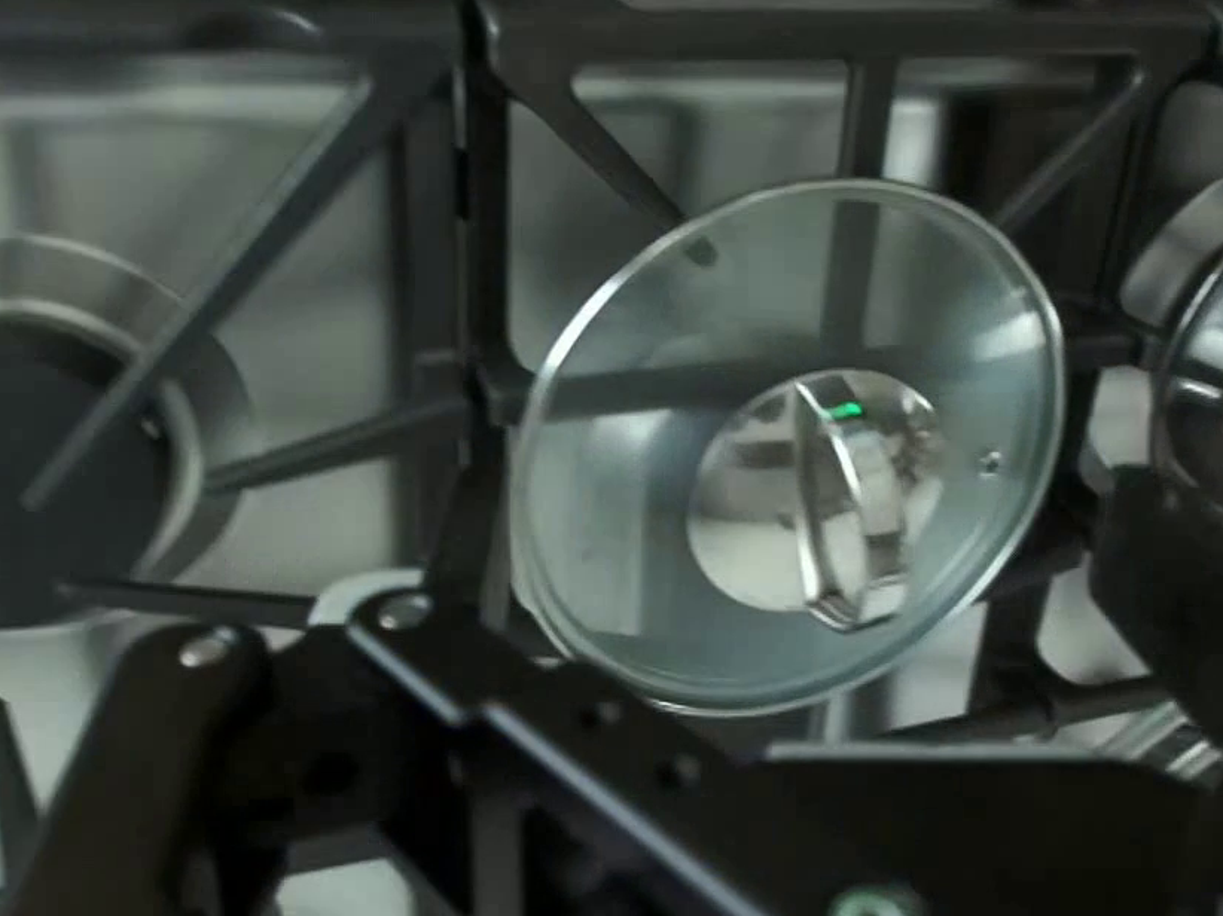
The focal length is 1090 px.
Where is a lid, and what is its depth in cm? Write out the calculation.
Pixel: (731, 501)
Endpoints: (548, 634), (1017, 254)
Apparent size = √((1017 - 548)² + (634 - 254)²) = 604 px
Physical size ≈ 17.5 cm
Depth = focal length · physical size / apparent size = 1090 · 17.5 / 604 = 31.6 cm
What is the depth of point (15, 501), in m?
0.302
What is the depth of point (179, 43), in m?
0.249
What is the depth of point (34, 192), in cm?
30.1
